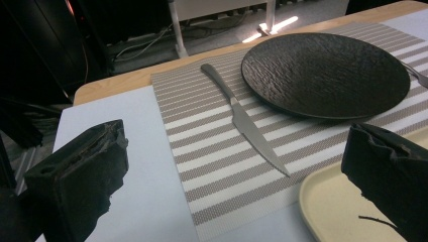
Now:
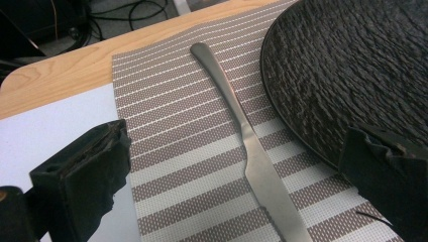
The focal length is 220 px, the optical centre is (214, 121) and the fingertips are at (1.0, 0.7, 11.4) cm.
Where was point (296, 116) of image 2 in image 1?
[264, 90]
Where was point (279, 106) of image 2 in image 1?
[253, 86]
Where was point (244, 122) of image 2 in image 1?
[233, 98]
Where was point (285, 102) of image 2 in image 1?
[256, 83]
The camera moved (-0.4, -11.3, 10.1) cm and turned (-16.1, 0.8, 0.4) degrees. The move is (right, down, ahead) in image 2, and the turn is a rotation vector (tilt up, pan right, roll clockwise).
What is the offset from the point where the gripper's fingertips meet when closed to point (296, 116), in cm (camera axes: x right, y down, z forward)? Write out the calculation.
Match in image 1: (264, 90)
Lens distortion: small
With the camera's turn undone = (264, 90) rotated by (16.1, -0.8, -0.4) degrees = (264, 22)
Shift in y = 22 - 116 = -94 px
Pixels from centre = 22 - 121 = -99 px
Depth = (focal length * move down - pixels from centre * move ahead) / shift = (220 * (-11.3) - (-99) * 10.1) / (-94) = (-2486 - (-999.9)) / (-94) = -1486.1 / (-94) = 15.8 cm
Right of the camera = (x - centre x) * depth / focal length = (296 - 214) * 15.8 / 220 = 5.9 cm
Down from the camera = (y - centre y) * depth / focal length = (116 - 121) * 15.8 / 220 = -0.4 cm
Offset = (right, down, depth) - fingertips = (5.9, -0.4, 15.8) - (1.0, 0.7, 11.4) = (4.9, -1.1, 4.4) cm
Would the fingertips close on that exact spot? no
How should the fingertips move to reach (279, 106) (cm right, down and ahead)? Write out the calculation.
Match in image 1: (253, 86)
Lens distortion: small
With the camera's turn undone = (253, 86) rotated by (16.1, -0.8, -0.4) degrees = (253, 18)
Shift in y = 18 - 106 = -88 px
Pixels from centre = 18 - 121 = -103 px
Depth = (focal length * move down - pixels from centre * move ahead) / shift = (220 * (-11.3) - (-103) * 10.1) / (-88) = (-2486 - (-1040.3)) / (-88) = -1445.7 / (-88) = 16.4 cm
Right of the camera = (x - centre x) * depth / focal length = (279 - 214) * 16.4 / 220 = 4.8 cm
Down from the camera = (y - centre y) * depth / focal length = (106 - 121) * 16.4 / 220 = -1.1 cm
Offset = (right, down, depth) - fingertips = (4.8, -1.1, 16.4) - (1.0, 0.7, 11.4) = (3.8, -1.8, 5.0) cm
Would the fingertips close on that exact spot? no
